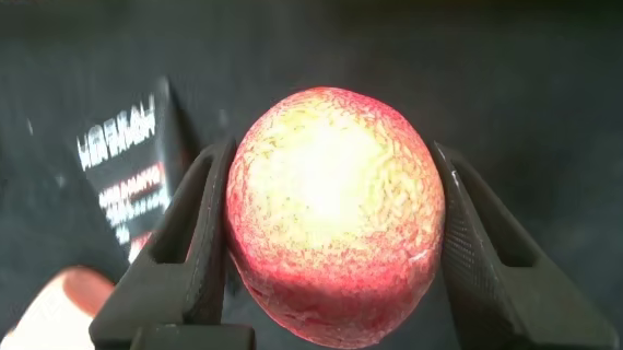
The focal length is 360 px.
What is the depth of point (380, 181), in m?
0.093
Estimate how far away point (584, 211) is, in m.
0.196
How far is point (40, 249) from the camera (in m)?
0.245
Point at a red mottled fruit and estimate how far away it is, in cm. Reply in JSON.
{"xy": [334, 189], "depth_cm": 9.0}
